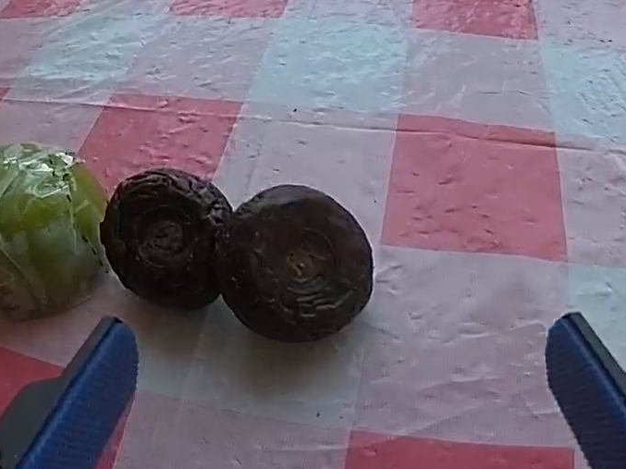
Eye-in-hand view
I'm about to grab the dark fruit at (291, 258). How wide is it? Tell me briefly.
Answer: The dark fruit at (291, 258) has a width of 3.8 cm.
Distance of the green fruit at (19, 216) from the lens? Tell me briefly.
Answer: The green fruit at (19, 216) sits 14.0 cm from the camera.
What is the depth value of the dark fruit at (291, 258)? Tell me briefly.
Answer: The distance between the lens and the dark fruit at (291, 258) is 13.6 cm.
